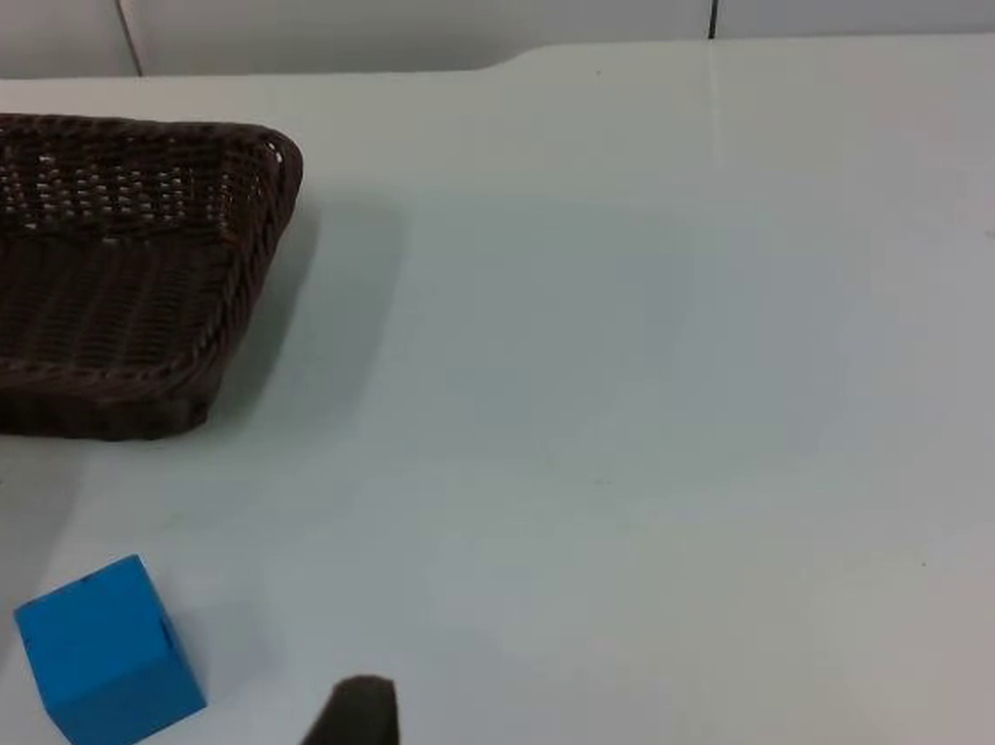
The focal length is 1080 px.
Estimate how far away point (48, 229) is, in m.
0.610
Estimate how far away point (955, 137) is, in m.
0.623
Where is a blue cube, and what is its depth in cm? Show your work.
Position in the image: (108, 657)
Opposite edges: (69, 583), (142, 738)
Span in the image = sqrt((142 - 69)^2 + (738 - 583)^2) = 171 px
True span: about 6.6 cm
Distance = focal length * true span / span in the image = 1080 * 6.6 / 171 = 41.7 cm
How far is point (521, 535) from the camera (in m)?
0.470
